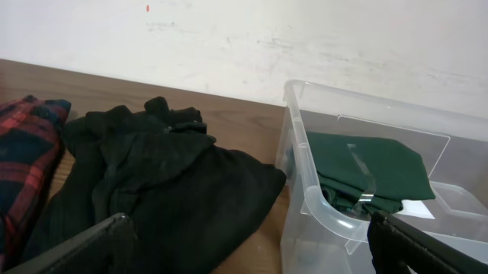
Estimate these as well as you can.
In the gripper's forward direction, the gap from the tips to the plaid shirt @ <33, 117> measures 0.228 m.
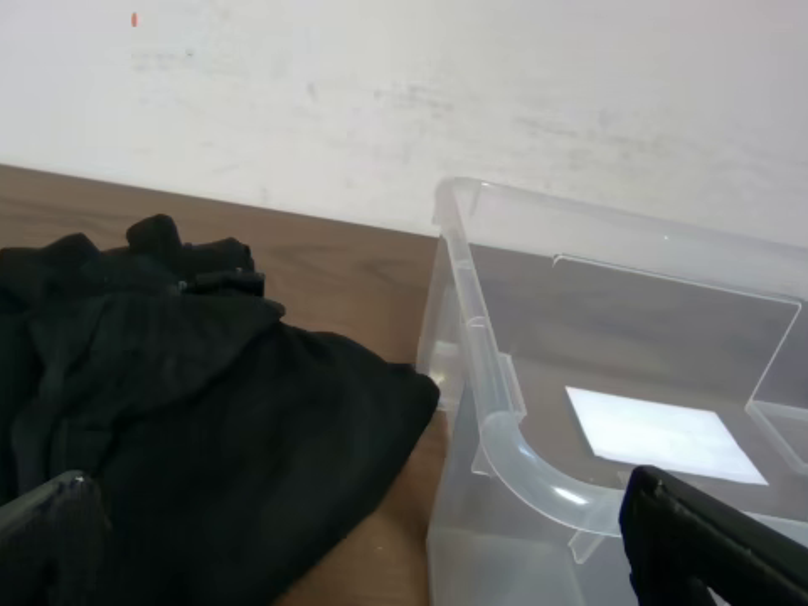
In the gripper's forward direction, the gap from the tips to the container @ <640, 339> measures 0.300 m.
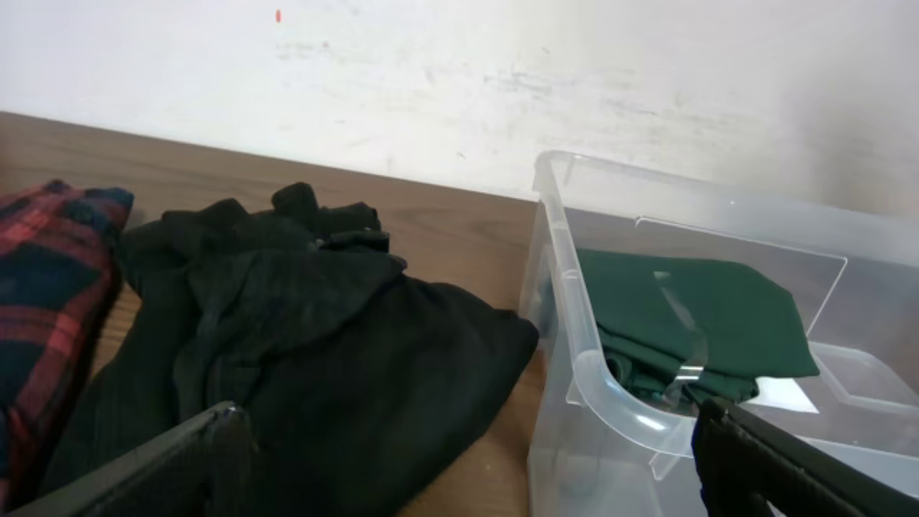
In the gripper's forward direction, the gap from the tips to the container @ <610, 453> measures 0.059 m.
